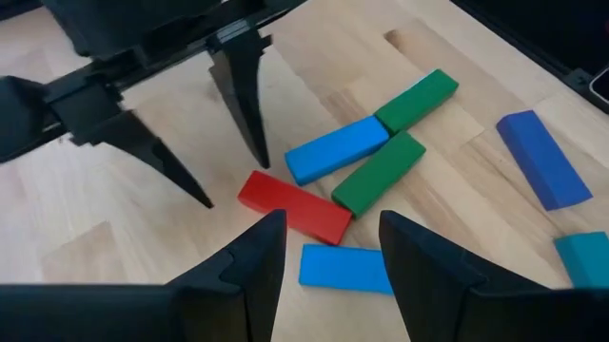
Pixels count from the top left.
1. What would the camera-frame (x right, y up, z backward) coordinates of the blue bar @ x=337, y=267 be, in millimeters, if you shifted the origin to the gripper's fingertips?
[8, -38, -78]
